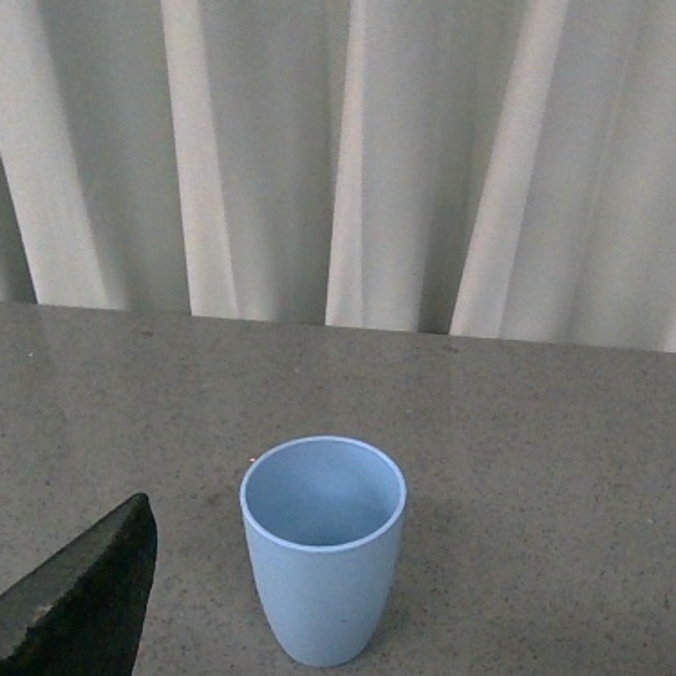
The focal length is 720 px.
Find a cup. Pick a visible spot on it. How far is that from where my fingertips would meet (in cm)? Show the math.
Where the fingertips would meet: pixel (445, 522), depth ≈ 10.2 cm
Cup: pixel (324, 496), depth ≈ 38.9 cm
Ahead = object depth − fingertip depth = 38.9 − 10.2 = 28.7 cm
Right of the fingertips ≈ -4.0 cm
Down from the fingertips ≈ 4.6 cm
Straight-line distance = √(ahead² + right² + down²) = √(28.7² + (-4.0)² + 4.6²) = 29.3 cm
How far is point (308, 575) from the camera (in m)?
0.319
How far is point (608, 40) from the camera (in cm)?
51.8
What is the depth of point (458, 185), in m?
0.613
